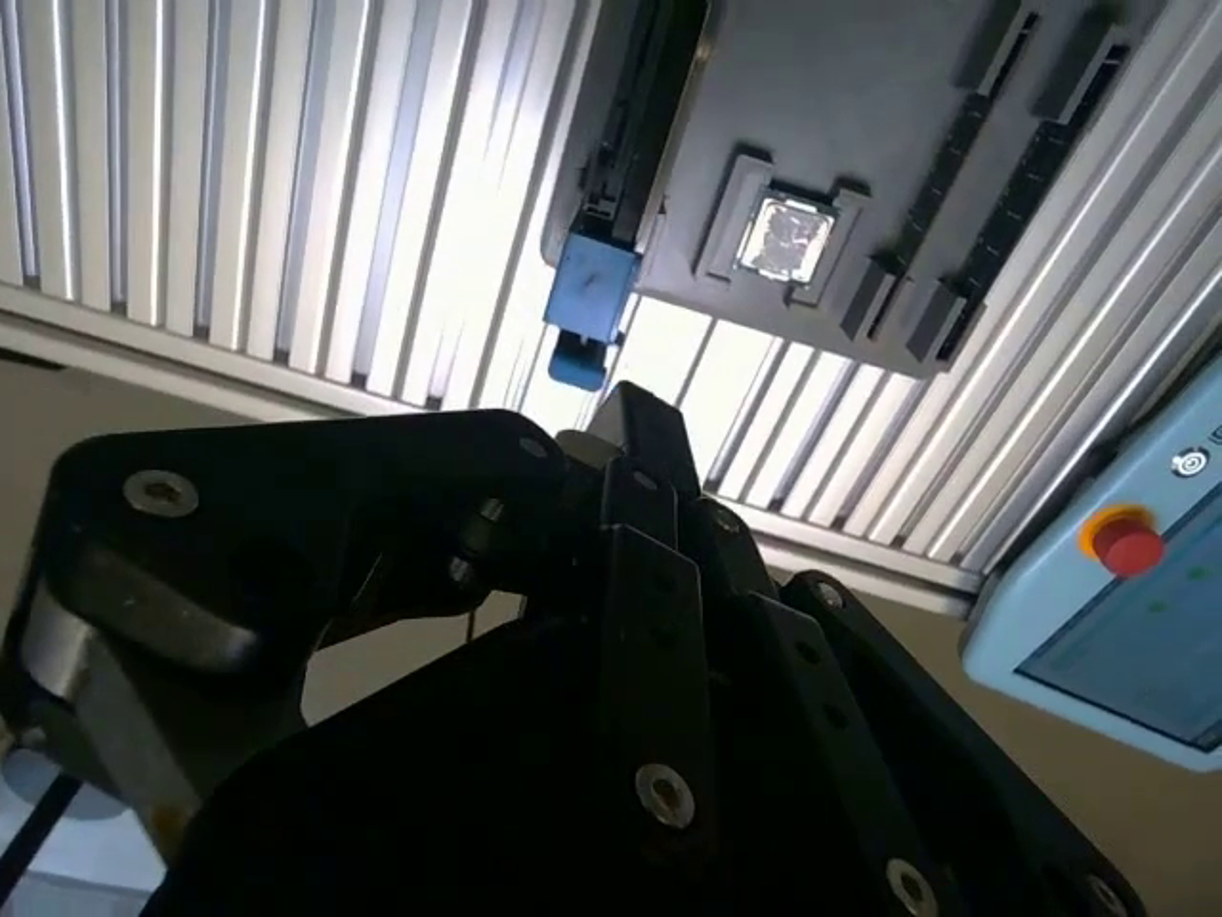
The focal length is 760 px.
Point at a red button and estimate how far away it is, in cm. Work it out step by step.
Location: (1127, 543)
Edge pixels: (1107, 567), (1149, 525)
Apparent size = √((1149 − 1107)² + (567 − 525)²) = 59 px
Actual size ≈ 2.9 cm
Distance from the camera = focal length × actual size ÷ apparent size = 760 × 2.9 ÷ 59 = 37.4 cm
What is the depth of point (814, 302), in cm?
35.0
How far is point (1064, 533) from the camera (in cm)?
40.3
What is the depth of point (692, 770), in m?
0.067
